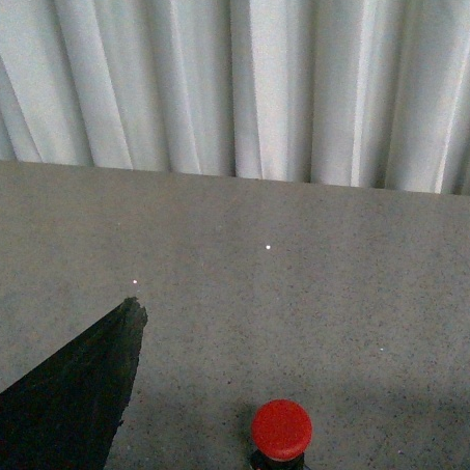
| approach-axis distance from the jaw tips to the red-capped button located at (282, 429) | 8.1cm. |
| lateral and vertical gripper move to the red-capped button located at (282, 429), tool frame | Left 0.1cm and down 16.6cm. |
